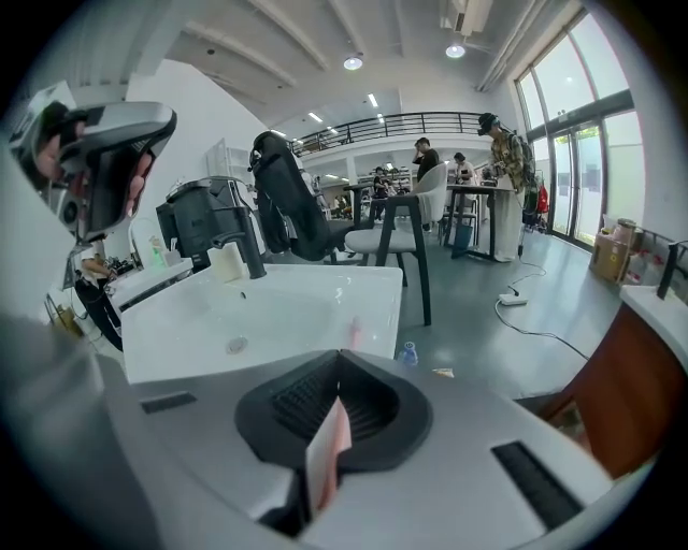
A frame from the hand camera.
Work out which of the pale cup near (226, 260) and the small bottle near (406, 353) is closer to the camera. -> pale cup
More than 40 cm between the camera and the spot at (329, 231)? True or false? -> true
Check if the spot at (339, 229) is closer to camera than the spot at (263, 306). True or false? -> false
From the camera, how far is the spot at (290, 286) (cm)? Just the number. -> 33.7
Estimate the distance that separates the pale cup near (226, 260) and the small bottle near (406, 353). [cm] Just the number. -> 60.4
